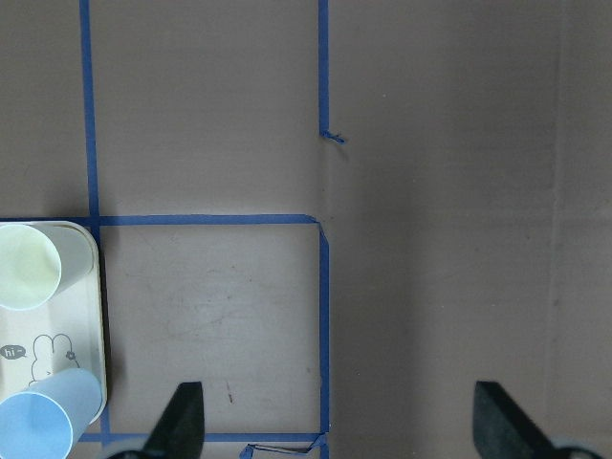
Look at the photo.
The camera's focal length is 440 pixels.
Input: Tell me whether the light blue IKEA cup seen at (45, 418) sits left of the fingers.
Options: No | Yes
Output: Yes
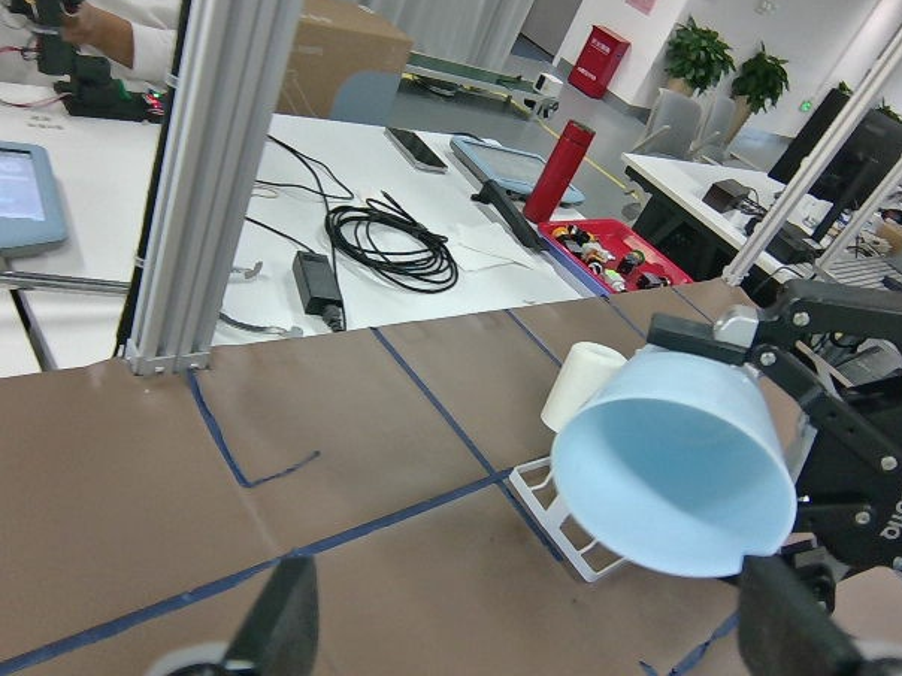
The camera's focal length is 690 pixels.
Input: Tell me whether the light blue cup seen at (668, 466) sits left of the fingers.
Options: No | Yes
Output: No
